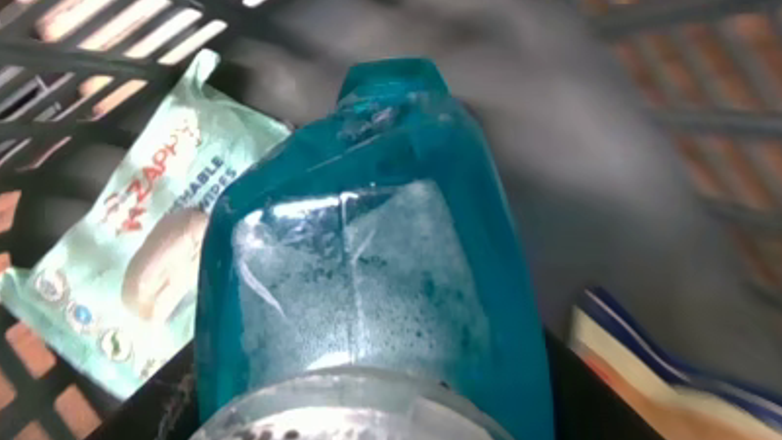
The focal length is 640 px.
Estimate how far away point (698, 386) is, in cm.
22.6
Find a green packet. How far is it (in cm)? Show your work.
Pixel: (104, 296)
Edge pixels: (55, 350), (266, 116)
Size in pixels = √((266 - 55)² + (350 - 116)²) = 315 px
Actual size ≈ 11.3 cm
Depth = focal length × actual size / size in pixels = 640 × 11.3 / 315 = 23.0 cm
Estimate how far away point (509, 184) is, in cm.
23.8
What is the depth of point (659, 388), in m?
0.225
